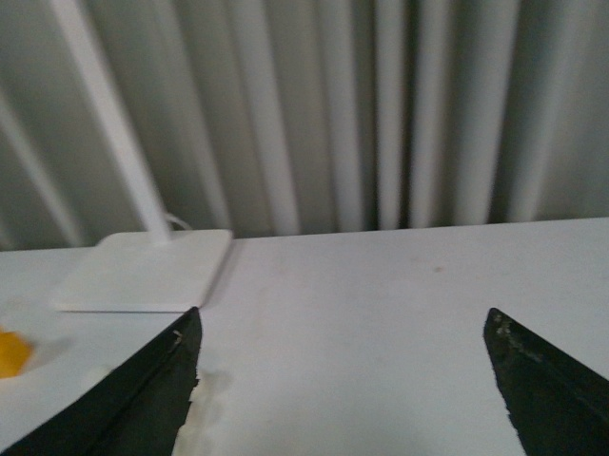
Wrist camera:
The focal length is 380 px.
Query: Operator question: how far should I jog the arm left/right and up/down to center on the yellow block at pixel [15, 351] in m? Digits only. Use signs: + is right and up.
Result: [-0.316, -0.240]
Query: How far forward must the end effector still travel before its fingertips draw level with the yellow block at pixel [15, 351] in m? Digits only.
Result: 0.205
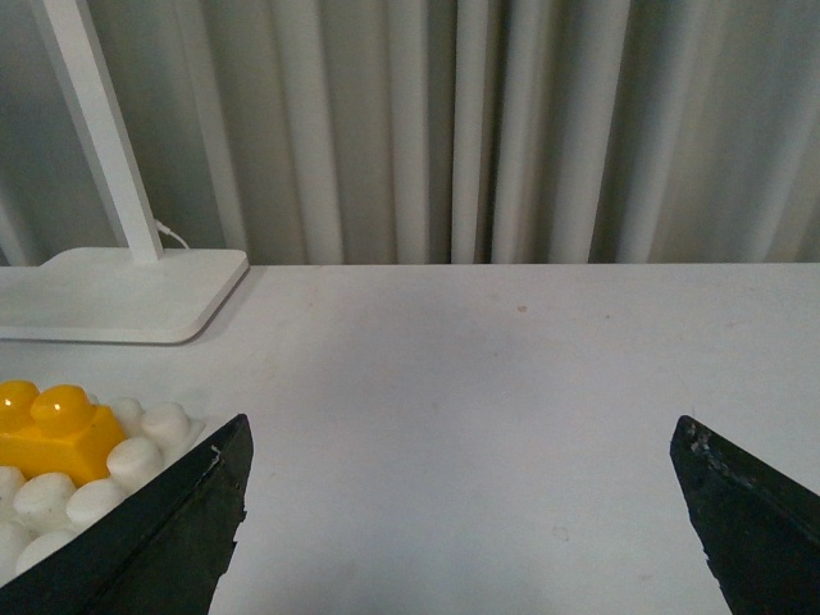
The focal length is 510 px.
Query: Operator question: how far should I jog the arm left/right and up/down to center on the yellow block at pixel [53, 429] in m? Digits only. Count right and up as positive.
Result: [-0.194, -0.114]
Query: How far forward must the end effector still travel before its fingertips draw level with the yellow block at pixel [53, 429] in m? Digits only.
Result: 0.120
